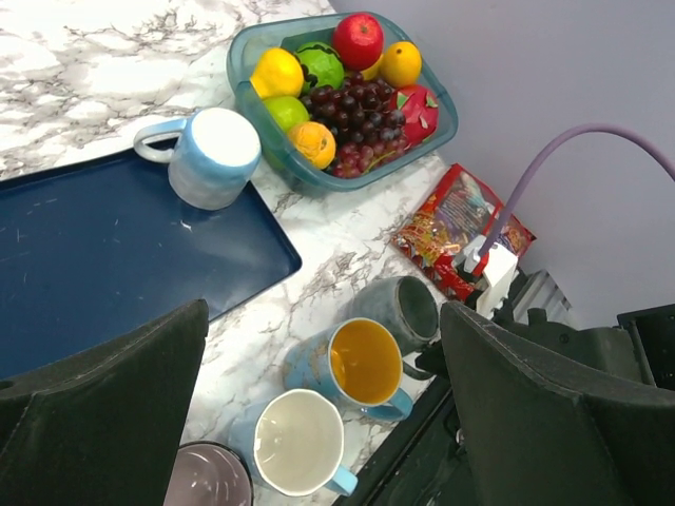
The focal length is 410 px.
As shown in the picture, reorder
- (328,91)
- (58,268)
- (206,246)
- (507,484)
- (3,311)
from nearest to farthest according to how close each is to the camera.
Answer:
1. (507,484)
2. (3,311)
3. (58,268)
4. (206,246)
5. (328,91)

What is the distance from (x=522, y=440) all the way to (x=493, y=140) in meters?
0.729

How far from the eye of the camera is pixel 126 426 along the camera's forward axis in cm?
9.4

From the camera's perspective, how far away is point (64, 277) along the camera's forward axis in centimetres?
39.2

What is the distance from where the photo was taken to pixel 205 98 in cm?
54.9

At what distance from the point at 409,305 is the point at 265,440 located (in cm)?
20.9

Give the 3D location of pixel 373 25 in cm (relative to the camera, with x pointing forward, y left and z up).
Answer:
(59.7, -4.9, 33.8)

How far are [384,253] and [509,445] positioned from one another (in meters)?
0.525

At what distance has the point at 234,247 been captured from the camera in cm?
49.3

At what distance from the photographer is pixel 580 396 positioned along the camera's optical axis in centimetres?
6.5

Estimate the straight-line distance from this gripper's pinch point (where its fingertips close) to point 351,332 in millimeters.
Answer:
283

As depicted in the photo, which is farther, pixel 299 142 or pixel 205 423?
pixel 299 142

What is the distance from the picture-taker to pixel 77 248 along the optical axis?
1.336 ft

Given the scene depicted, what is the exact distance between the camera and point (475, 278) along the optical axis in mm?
373

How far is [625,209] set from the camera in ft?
2.116

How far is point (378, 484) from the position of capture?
484mm

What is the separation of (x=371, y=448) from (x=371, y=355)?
0.137 m

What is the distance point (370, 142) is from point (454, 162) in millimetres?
279

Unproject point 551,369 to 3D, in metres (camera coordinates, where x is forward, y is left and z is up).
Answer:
(0.084, -0.043, -0.023)

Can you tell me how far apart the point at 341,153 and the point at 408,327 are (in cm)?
26.8

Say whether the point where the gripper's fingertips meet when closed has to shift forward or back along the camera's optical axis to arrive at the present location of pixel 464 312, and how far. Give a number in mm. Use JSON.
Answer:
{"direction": "back", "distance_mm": 22}

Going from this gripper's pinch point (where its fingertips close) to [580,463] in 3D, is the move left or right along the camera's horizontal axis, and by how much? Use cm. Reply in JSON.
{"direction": "right", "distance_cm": 4.4}

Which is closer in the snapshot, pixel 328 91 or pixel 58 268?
pixel 58 268

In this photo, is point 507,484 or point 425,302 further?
point 425,302

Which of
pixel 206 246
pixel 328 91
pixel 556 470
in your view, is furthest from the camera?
pixel 328 91

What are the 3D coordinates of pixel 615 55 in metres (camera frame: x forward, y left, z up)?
(0.563, -0.379, 0.280)

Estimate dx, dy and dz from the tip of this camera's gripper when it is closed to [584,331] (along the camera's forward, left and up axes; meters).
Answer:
(0.133, -0.175, -0.032)
